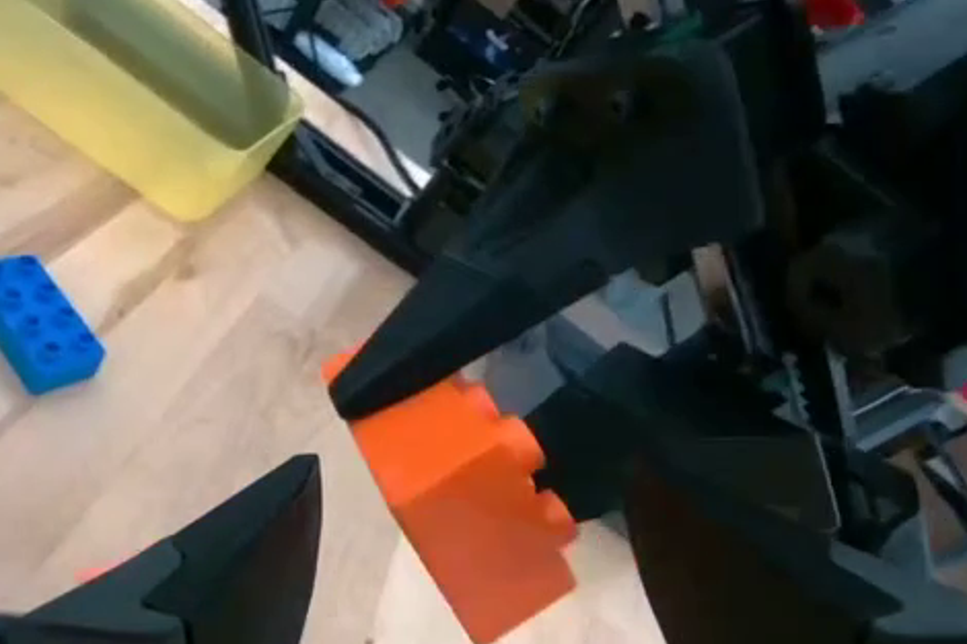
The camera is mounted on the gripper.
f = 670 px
Judging by the picture, is the gripper right of the blue block at (17, 301) or left of it?
Answer:
right
Horizontal position check: is the orange block at (451, 453) right or left of the blue block at (17, 301) in the image?
Answer:
right
From the camera's point of view, does the orange block at (451, 453) need to move closer or farther to get to the blue block at (17, 301)?
Answer:
farther
